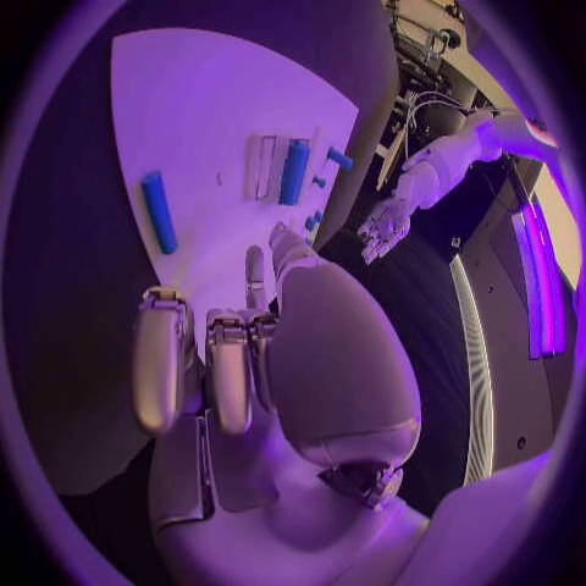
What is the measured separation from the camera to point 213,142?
0.10 m

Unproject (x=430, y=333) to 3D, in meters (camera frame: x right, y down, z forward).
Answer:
(1.313, 0.309, 1.192)

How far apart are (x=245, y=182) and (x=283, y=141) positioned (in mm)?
53

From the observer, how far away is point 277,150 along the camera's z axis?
14.7 centimetres

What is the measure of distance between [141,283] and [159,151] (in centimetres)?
8.6

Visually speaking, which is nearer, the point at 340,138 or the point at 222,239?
the point at 222,239

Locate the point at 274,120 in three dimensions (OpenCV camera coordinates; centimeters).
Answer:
(-1.6, -14.1, 13.4)

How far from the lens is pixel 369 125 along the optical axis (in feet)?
1.13

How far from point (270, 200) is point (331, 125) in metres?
0.15

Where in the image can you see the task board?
(208, 110)

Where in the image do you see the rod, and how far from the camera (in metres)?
(156, 211), 0.081 metres

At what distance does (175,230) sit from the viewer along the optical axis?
0.377 feet

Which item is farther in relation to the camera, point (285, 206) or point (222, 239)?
point (285, 206)

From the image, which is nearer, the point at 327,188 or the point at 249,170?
the point at 249,170

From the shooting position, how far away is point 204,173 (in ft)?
0.37

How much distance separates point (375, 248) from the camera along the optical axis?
0.35 meters

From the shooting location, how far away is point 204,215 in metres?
0.13

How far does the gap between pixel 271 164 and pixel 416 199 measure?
0.36m

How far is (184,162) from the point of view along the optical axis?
93 millimetres
